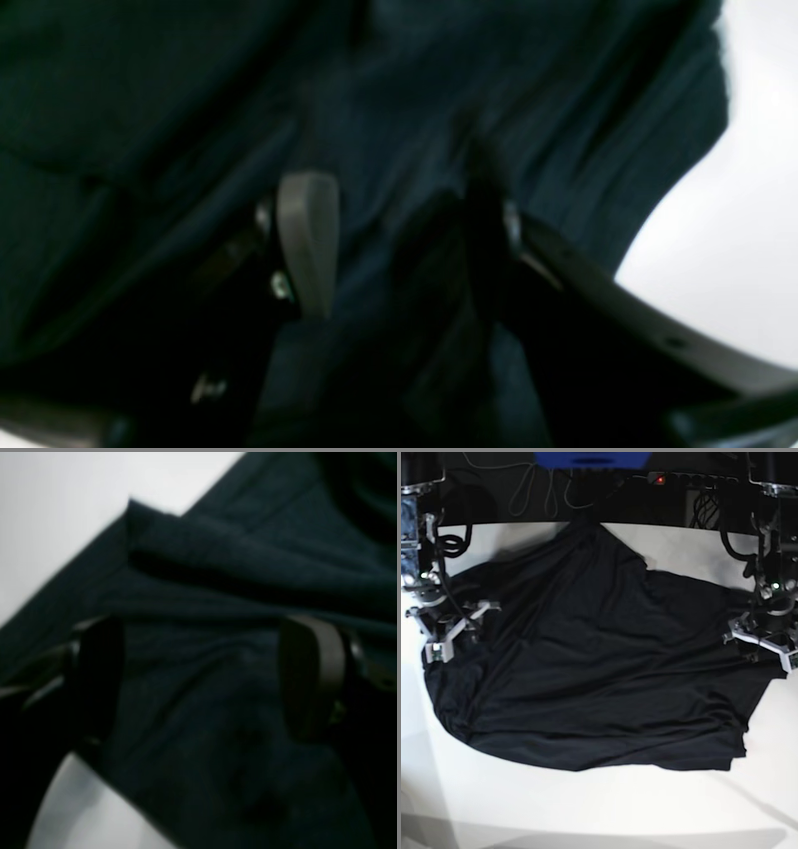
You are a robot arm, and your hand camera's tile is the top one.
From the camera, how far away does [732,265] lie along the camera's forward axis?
0.118m

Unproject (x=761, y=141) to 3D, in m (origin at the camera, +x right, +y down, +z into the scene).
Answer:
(0.130, -0.030, 0.120)

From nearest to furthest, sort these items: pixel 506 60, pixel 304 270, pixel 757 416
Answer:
pixel 757 416
pixel 304 270
pixel 506 60

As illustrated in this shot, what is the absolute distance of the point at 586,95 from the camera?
0.112 m

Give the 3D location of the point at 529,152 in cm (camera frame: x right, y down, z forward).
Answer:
(4.2, -2.3, 11.1)

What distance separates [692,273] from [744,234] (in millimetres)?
23

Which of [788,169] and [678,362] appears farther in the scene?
[788,169]

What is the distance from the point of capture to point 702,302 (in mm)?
117

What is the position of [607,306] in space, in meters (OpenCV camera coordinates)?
(0.036, 0.014, 0.059)

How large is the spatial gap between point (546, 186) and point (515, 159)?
0.013m

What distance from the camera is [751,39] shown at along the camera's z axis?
0.122 meters

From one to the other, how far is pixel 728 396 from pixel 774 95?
0.141m

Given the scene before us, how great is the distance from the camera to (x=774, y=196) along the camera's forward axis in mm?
119

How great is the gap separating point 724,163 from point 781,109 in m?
0.031

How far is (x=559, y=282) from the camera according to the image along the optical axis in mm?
67

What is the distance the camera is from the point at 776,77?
0.121m

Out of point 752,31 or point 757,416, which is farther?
point 752,31

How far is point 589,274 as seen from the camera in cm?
6.8

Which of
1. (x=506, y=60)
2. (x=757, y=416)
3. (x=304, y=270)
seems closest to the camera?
(x=757, y=416)

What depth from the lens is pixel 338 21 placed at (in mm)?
112

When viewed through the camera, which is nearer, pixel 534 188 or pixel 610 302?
pixel 610 302

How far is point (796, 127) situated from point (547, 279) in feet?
0.433

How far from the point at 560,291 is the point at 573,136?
0.067m
